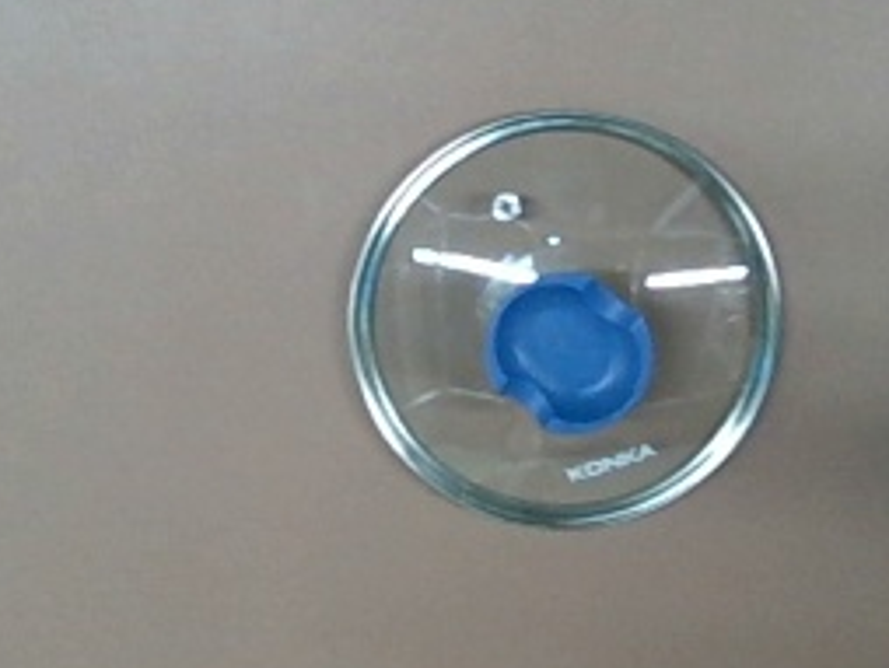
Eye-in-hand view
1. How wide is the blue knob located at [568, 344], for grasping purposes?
6.3 cm or so.
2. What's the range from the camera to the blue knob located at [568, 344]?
It's roughly 50.5 cm from the lens.
